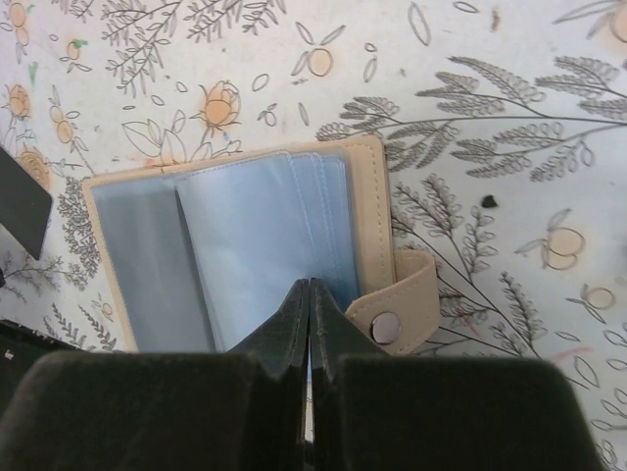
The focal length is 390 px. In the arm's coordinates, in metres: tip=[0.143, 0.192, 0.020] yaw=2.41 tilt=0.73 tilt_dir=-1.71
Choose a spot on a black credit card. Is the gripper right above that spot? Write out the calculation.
Black credit card: pixel (24, 201)
Where the gripper would land: (321, 281)
Offset right in the picture ≈ -0.201 m
Offset up in the picture ≈ 0.017 m
Picture right, in the arm's axes = (cos(yaw), sin(yaw)) = (cos(2.41), sin(2.41)) = (-0.744, 0.668)
Picture up, in the arm's axes = (-sin(yaw), cos(yaw)) = (-0.668, -0.744)
Move = offset right × picture right + offset up × picture up = -0.201 × (-0.744, 0.668) + 0.017 × (-0.668, -0.744) = (0.138, -0.147) m
New position = tip + move = (0.143, 0.192) + (0.138, -0.147) = (0.281, 0.045) m
Distance to move = √(0.138² + (-0.147)²) = 0.202 m
Lined up (within 0.02 m)? 0.202 ≥ 0.02, so no
